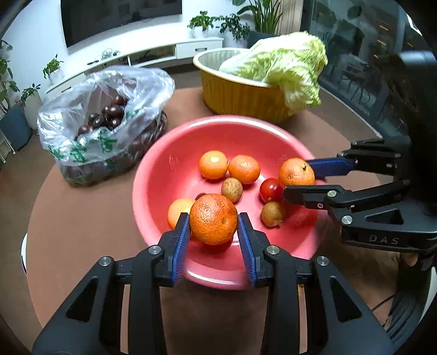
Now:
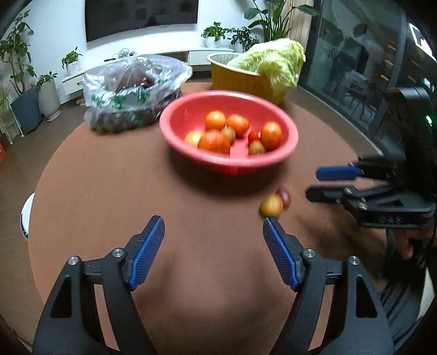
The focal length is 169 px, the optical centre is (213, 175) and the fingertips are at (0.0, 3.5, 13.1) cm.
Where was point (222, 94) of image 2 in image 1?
[219, 121]
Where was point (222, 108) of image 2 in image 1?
[221, 143]
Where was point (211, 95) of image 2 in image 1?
[204, 124]
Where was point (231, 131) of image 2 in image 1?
[236, 183]
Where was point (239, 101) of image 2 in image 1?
[244, 131]
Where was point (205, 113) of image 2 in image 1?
[198, 154]
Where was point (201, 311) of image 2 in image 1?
out of view
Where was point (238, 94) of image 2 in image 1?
[242, 120]
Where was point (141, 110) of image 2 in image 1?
[112, 157]
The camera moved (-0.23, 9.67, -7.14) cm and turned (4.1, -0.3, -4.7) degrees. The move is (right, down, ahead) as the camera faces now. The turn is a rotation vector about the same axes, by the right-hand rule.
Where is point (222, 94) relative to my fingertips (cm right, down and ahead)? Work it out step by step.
Match in image 1: (219, 121)
Lens distortion: too large to triangulate
Depth by eye ~ 28.6 cm
Right of the camera ~ 1.6 cm
Down from the camera ~ -14.8 cm
From the fingertips = (right, down, depth) - fingertips = (1.6, -14.8, 28.6) - (0.0, 3.5, 13.1) = (1.6, -18.3, 15.5) cm
Between the fingers? no
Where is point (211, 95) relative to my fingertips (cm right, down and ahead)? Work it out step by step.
Match in image 1: (204, 124)
Lens distortion: too large to triangulate
Depth by eye ~ 28.2 cm
Right of the camera ~ -0.4 cm
Down from the camera ~ -14.4 cm
From the fingertips = (right, down, depth) - fingertips = (-0.4, -14.4, 28.2) - (0.0, 3.5, 13.1) = (-0.4, -17.9, 15.1) cm
Between the fingers? no
